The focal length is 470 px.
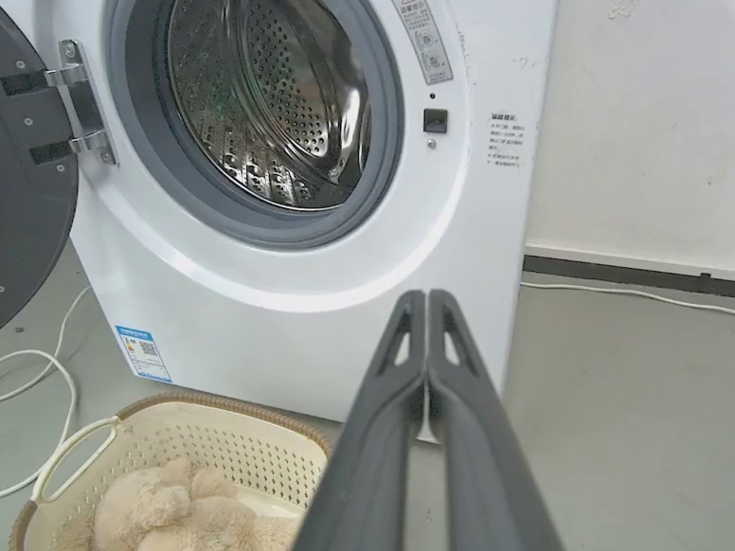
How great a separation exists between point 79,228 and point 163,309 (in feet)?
0.494

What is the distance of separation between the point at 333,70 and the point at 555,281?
25.08 inches

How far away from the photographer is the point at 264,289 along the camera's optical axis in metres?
0.621

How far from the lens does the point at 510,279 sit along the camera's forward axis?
0.469 metres

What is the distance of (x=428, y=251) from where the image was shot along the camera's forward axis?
0.488m

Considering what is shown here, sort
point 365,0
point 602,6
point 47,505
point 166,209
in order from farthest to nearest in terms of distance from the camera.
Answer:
1. point 602,6
2. point 166,209
3. point 47,505
4. point 365,0

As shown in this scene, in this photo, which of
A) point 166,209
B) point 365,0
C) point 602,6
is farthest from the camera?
point 602,6

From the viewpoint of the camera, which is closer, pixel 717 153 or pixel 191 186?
pixel 191 186

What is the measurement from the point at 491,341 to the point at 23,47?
0.576m

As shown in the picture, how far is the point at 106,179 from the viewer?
2.007 ft

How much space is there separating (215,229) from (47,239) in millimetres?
183

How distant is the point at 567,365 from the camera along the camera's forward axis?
2.637 feet

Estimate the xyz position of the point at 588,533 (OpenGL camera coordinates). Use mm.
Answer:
(281, -330, -559)

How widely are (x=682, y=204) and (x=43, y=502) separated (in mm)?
1085

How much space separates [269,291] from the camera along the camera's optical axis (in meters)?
0.619

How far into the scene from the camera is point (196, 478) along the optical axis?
58.6 centimetres

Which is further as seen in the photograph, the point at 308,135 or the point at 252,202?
the point at 308,135

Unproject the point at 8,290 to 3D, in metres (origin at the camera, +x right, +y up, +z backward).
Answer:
(-0.408, -0.017, -0.561)

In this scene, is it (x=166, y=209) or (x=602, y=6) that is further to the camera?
(x=602, y=6)

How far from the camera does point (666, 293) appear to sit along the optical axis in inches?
36.80

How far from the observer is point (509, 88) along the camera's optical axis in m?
0.374

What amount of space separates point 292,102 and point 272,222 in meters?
0.345

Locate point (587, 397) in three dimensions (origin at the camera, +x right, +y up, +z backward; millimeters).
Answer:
(368, -204, -741)
